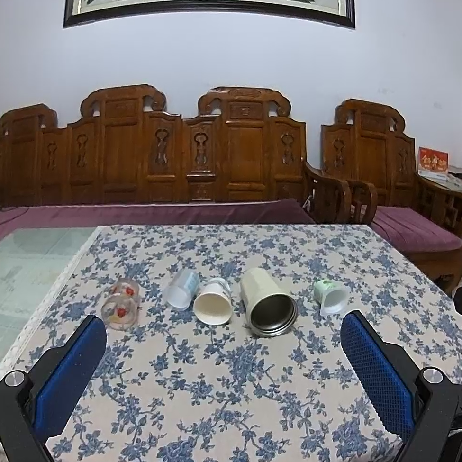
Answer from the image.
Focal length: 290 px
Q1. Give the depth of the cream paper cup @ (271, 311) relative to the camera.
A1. 519 millimetres

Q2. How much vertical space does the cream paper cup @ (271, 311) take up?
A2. 89 millimetres

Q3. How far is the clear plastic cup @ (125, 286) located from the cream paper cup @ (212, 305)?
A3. 176 millimetres

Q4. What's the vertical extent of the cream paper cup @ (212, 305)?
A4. 64 millimetres

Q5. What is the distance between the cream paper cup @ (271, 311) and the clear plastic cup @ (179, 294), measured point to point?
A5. 181 millimetres

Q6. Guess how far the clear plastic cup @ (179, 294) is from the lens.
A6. 559 millimetres

